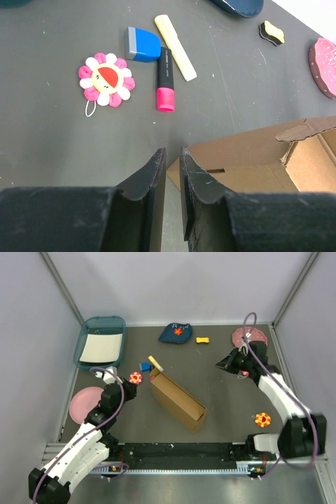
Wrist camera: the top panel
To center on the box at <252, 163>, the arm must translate right.
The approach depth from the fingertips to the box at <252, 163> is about 6mm.
